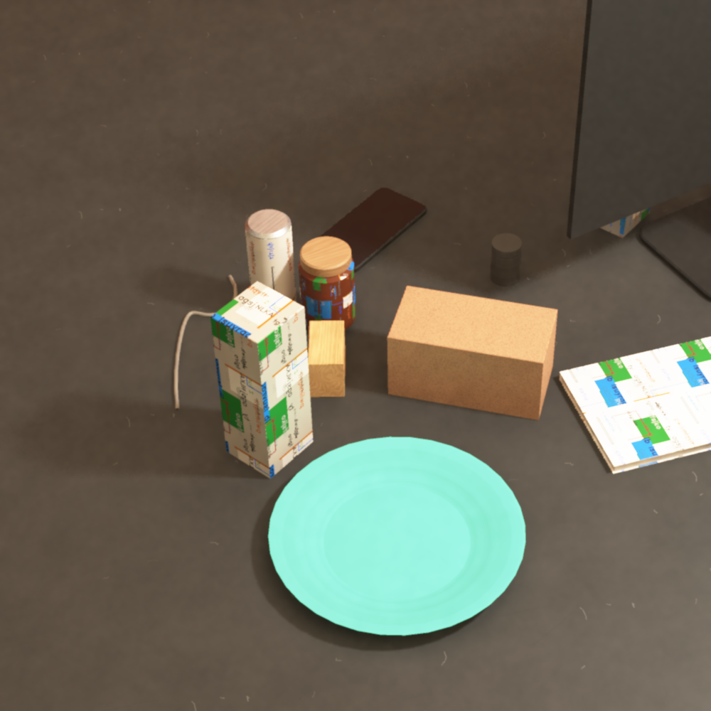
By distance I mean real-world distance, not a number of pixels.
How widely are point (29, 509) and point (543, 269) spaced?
2.262ft

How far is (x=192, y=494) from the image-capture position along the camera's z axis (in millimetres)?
1642

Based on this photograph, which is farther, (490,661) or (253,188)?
(253,188)

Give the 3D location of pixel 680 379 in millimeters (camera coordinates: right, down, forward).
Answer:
(366, 27, 1733)

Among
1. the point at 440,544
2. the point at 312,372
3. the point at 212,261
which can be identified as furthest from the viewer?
the point at 212,261

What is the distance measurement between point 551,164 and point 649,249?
21.1 cm

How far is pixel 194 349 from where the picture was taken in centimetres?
180.7

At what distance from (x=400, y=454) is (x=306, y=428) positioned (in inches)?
4.17

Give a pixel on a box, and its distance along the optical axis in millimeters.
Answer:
[471,352], 1665 millimeters

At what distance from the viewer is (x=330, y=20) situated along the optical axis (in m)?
2.33

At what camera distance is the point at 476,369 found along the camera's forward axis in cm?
168.0

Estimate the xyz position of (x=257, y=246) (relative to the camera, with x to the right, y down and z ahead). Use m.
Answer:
(-0.112, -0.125, 1.758)

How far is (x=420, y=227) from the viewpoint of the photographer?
196.2 centimetres

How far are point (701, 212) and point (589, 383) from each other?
354 mm

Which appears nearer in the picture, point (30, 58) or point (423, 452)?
point (423, 452)

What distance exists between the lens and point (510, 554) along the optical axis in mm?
1549

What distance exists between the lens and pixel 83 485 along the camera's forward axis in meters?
1.66

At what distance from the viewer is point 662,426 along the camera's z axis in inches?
66.17
